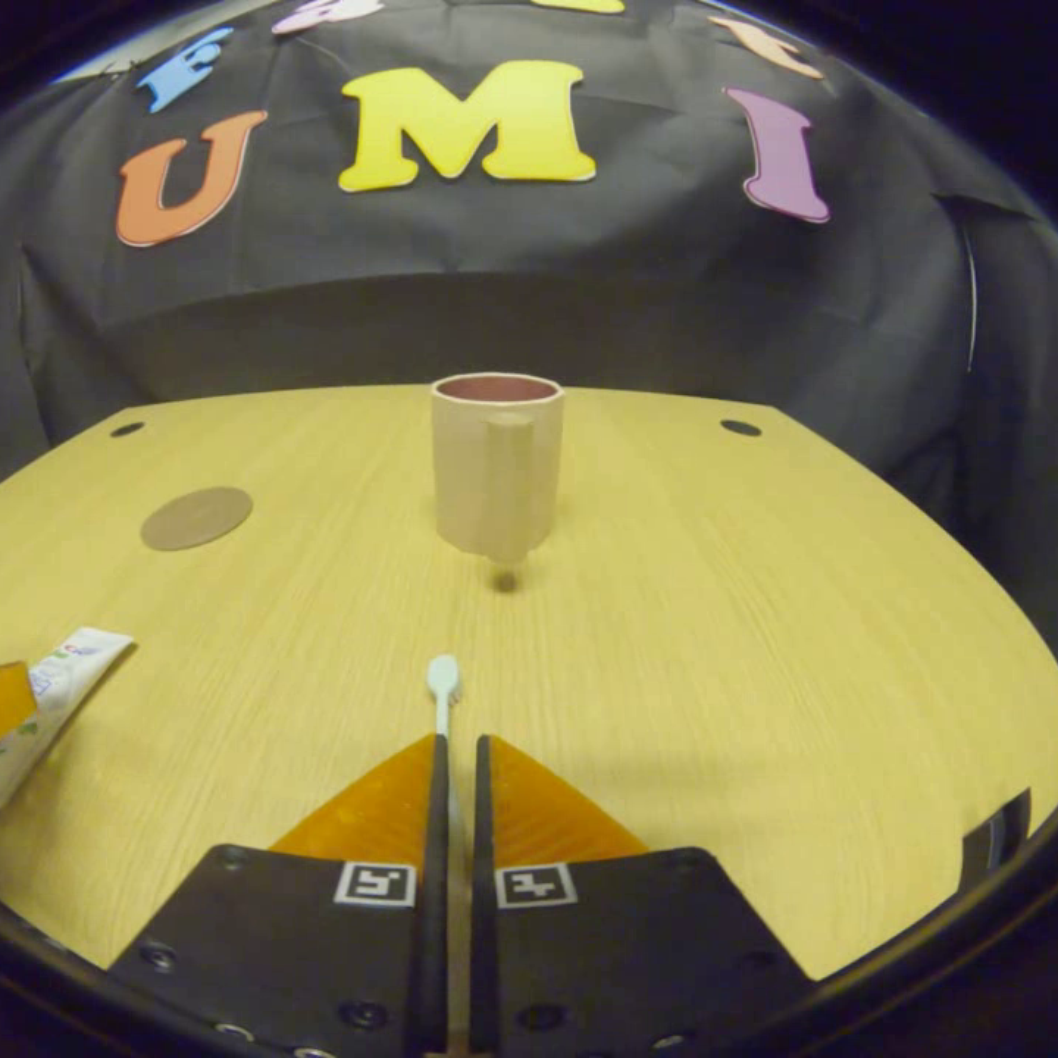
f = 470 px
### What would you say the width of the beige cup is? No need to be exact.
68 millimeters

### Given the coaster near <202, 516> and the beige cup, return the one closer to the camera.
the beige cup

